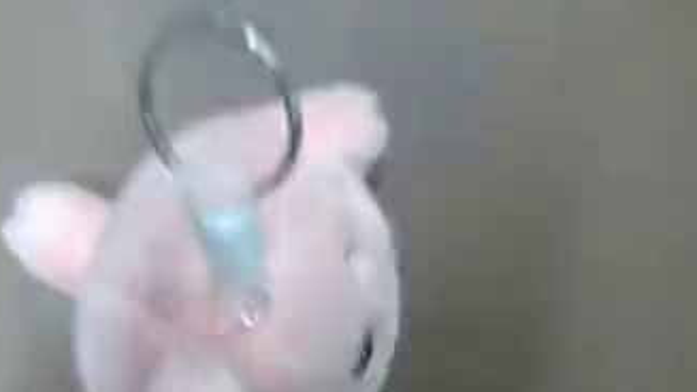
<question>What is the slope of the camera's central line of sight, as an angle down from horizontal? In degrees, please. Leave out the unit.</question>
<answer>83</answer>
